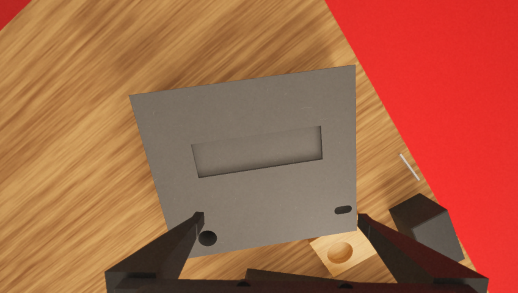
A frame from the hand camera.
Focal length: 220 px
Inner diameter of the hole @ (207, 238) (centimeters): 1.9
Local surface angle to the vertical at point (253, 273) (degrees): 0
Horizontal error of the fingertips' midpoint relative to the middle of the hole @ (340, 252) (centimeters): 16.4
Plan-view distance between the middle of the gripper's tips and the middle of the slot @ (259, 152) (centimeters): 2.4
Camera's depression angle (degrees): 74
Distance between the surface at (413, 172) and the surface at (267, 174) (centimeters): 19.2
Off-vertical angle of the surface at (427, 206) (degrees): 0
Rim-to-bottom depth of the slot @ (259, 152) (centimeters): 0.3
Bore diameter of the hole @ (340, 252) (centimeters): 3.5
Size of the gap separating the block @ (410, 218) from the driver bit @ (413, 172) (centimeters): 1.9
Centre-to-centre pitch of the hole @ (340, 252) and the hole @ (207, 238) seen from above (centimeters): 17.4
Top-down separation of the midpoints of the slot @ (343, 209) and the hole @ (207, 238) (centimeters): 14.6
